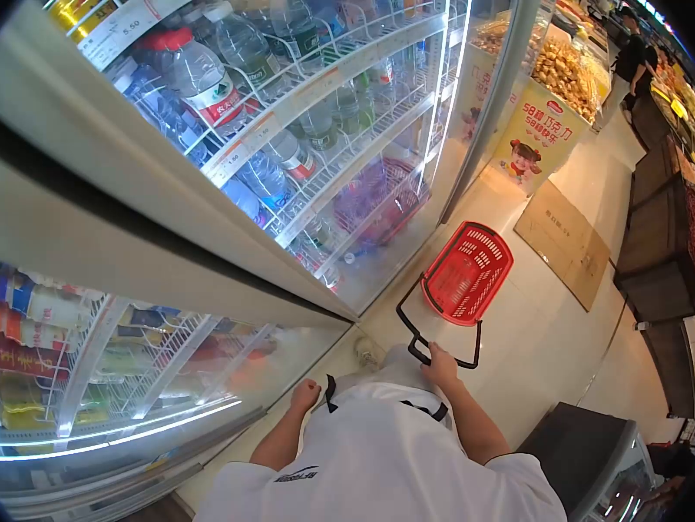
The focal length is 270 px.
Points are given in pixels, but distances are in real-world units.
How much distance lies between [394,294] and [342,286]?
46.7 centimetres

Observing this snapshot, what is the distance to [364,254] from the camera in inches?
44.90

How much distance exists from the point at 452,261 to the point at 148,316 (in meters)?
1.406

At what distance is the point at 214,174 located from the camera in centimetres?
30.9

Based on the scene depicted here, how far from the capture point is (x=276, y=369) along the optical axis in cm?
105.8

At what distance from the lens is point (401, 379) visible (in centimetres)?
65.9

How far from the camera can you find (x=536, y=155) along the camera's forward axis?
48.36 inches

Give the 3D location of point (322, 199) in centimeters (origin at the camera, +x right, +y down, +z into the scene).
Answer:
(-5.5, -13.8, 58.5)

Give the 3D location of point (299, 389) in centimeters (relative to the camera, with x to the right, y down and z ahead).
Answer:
(-13.5, 36.6, 69.2)

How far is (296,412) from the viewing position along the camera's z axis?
570 mm

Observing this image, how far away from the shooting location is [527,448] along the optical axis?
1.245 m

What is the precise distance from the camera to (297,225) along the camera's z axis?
1.892 feet

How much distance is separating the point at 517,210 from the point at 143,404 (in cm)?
209.5

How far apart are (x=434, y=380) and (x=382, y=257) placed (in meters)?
0.731

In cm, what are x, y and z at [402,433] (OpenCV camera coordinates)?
(8.3, 24.7, 32.2)

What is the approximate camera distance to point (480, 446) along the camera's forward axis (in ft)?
1.246

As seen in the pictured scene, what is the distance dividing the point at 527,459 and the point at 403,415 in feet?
0.752
